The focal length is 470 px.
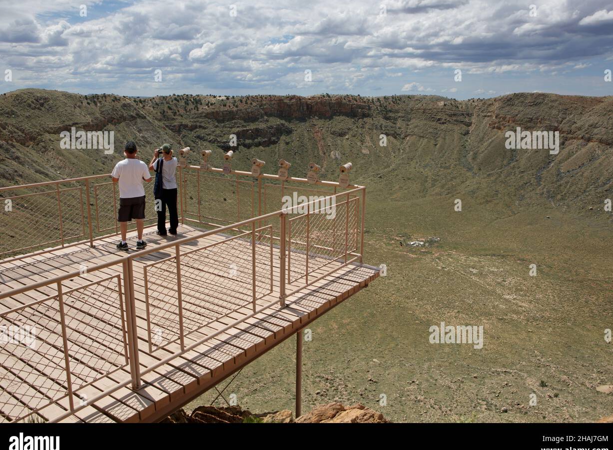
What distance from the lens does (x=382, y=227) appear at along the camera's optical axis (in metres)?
32.7

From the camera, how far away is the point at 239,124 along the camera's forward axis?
50567mm

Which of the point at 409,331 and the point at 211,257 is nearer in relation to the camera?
the point at 211,257

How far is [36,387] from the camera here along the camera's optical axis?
5.07m

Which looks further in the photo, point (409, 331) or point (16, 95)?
point (16, 95)

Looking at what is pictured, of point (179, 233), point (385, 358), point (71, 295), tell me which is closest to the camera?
point (71, 295)

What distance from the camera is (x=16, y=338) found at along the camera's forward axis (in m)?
6.00

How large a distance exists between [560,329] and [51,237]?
69.2ft

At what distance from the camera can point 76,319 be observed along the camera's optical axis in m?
6.58

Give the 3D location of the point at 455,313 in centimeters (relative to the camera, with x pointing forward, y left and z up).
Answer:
(1916, -613, -362)

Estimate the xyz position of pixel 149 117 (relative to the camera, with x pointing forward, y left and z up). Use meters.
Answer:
(44.98, 15.05, 10.30)

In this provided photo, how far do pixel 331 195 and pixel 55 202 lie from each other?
21269 millimetres

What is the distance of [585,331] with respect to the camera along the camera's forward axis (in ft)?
59.0

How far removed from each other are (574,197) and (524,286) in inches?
796

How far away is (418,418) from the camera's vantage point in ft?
40.4

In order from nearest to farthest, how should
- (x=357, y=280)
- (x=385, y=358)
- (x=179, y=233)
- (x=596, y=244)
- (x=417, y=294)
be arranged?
(x=357, y=280), (x=179, y=233), (x=385, y=358), (x=417, y=294), (x=596, y=244)

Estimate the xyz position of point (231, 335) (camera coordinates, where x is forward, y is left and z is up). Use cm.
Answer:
(644, 103, -152)

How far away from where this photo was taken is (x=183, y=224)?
11.8 m

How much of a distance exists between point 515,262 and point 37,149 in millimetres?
30462

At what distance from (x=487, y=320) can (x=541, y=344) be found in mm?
2368

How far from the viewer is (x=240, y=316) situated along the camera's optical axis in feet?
22.8

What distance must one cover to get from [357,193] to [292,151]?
42.9 metres

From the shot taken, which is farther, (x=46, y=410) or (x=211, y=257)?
(x=211, y=257)
